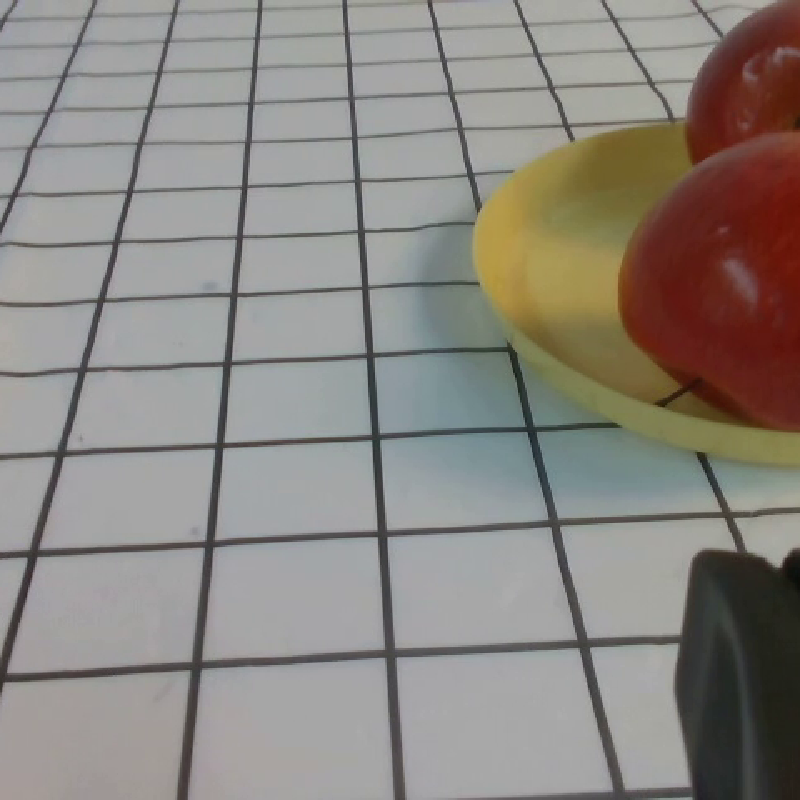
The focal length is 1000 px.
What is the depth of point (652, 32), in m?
0.508
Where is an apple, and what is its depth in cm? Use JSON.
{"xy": [769, 279], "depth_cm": 24.5}
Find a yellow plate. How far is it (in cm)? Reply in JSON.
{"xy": [554, 229], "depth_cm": 37.2}
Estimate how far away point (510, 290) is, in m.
0.344
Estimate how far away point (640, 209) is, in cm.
38.1
